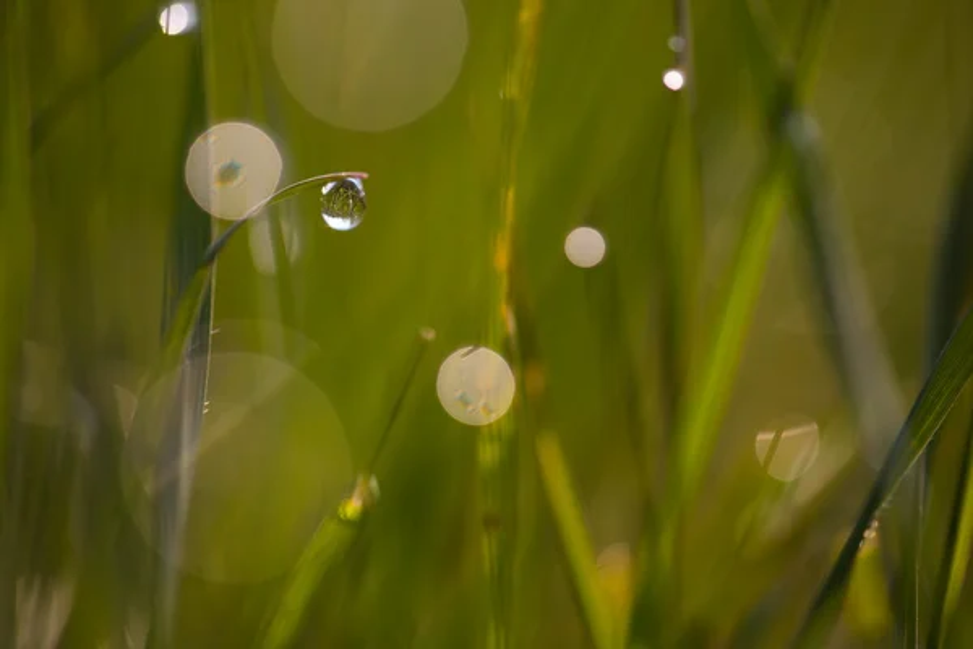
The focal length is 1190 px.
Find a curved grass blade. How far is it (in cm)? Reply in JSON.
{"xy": [728, 326], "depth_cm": 9.8}
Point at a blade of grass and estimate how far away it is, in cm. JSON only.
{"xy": [842, 292], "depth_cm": 10.7}
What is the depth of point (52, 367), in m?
0.112
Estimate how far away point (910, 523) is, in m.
0.097
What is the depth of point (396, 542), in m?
0.107
